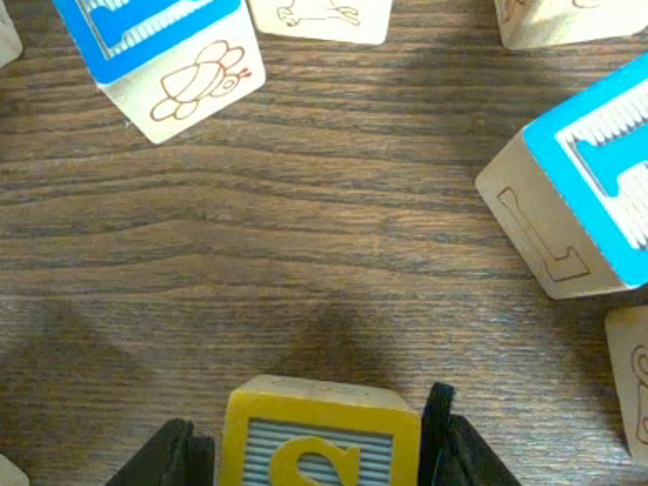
[request] Would pixel (260,263) be farther from the viewpoint than pixel (412,445)?
[reply] yes
[request] distance from camera to pixel (259,262) (inches)?
[reply] about 4.8 inches
[request] Work out how far pixel (150,470) is from pixel (505,298). (Unit: inches)
[reply] about 3.2 inches
[request] Report the point-to-point distance between pixel (640,14) and pixel (259,262). (Unit: inches)
[reply] about 3.8 inches
